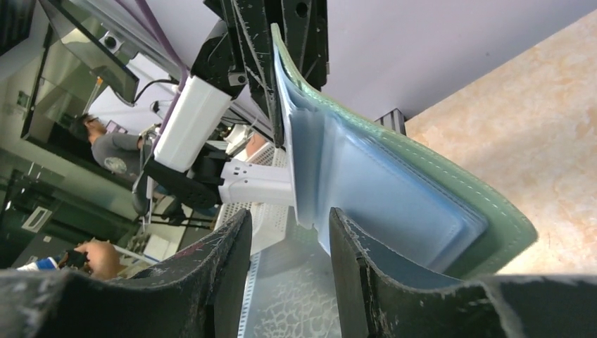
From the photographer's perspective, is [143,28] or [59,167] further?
[59,167]

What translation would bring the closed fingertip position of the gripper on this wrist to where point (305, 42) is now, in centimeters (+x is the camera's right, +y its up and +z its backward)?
(0.8, 9.9, -3.7)

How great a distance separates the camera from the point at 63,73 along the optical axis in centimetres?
392.1

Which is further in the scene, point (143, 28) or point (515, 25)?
point (143, 28)

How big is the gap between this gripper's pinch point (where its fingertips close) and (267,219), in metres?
0.63

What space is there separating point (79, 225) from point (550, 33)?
231.12 inches

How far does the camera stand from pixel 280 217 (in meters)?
0.82

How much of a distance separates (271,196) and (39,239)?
18.208 feet

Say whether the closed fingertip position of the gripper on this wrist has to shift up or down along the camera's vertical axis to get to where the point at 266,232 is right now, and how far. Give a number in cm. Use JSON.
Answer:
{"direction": "down", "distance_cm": 13.4}

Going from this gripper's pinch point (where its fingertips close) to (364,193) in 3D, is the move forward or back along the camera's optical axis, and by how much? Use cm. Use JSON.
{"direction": "back", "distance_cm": 2.1}

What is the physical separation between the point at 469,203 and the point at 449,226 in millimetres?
10

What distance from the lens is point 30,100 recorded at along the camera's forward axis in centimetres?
406.1

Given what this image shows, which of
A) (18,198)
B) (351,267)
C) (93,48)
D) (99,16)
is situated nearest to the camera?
(351,267)

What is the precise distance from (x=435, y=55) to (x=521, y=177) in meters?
0.32

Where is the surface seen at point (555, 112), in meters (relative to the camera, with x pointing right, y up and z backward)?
(0.382, 0.087, -0.446)

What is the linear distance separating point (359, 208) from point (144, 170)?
41.4 centimetres

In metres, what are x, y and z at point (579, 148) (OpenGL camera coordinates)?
(0.372, 0.030, -0.399)

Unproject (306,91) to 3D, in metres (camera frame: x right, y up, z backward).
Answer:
(0.003, 0.033, -0.127)

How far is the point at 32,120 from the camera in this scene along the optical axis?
4185 mm

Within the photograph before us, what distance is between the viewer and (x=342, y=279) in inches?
4.09

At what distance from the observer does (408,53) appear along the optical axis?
633mm

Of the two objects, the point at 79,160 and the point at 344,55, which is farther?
the point at 79,160

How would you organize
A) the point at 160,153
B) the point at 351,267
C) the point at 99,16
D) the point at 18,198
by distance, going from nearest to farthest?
1. the point at 351,267
2. the point at 160,153
3. the point at 99,16
4. the point at 18,198

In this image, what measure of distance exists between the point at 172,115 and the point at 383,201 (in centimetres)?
35.3

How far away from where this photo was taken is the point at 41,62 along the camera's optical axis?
3.87 m

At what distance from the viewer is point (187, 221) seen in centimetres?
374.9

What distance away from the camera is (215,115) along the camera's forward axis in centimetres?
38.3
